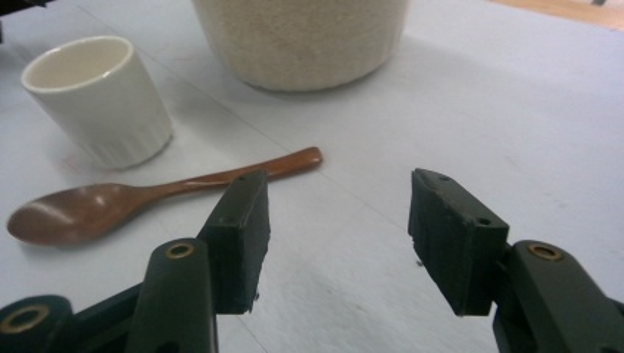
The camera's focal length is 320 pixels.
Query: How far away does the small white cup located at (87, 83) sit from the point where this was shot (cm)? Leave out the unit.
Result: 17.3
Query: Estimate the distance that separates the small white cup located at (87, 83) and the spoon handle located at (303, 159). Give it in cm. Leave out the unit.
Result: 12.9
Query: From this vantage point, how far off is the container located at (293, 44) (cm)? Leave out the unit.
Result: 21.1
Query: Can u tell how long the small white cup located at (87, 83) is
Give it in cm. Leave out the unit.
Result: 8.6
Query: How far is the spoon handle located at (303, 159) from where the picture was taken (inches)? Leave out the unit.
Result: 8.3
